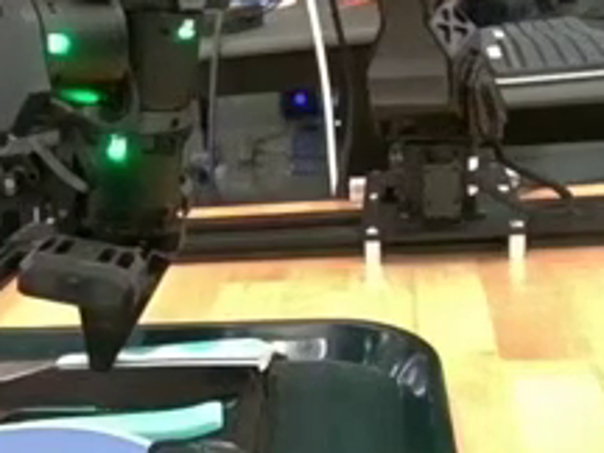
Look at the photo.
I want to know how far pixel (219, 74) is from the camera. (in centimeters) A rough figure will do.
Roughly 119cm
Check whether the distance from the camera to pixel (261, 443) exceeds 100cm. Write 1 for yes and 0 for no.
0
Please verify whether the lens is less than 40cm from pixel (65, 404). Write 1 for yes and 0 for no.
0
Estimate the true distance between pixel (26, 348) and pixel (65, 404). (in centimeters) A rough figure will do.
Roughly 8cm
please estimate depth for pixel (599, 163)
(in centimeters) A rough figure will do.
Roughly 115cm
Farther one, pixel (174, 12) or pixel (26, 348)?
Pixel (26, 348)
